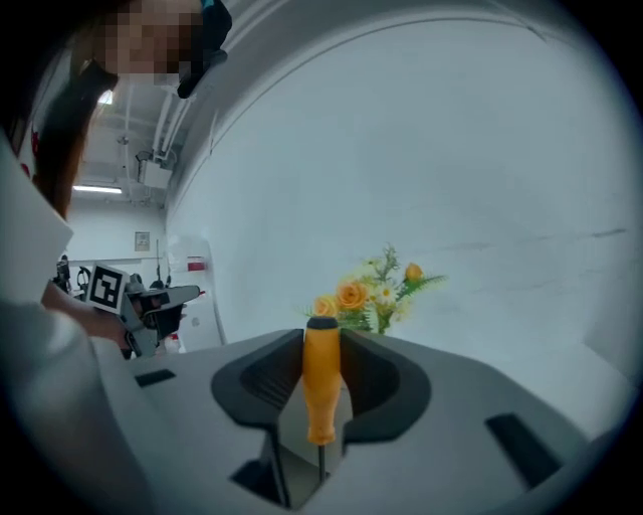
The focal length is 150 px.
Looking at this photo, would you say point (x=202, y=198) is nearer to the camera than point (x=221, y=166)? (yes/no)
No
Looking at this photo, would you say point (x=311, y=201) is nearer to the camera than point (x=235, y=270)? (yes/no)
Yes
Looking at this photo, would you say point (x=197, y=177) is nearer to the camera than point (x=400, y=195)? (yes/no)
No
What's the camera's distance to point (x=441, y=229), in mm?
292
In three-dimensional space, how far apart are point (x=441, y=229) and point (x=221, y=166), in mm?
1215
Any idea how far point (x=311, y=201) is from point (x=400, y=195), in mm?
260
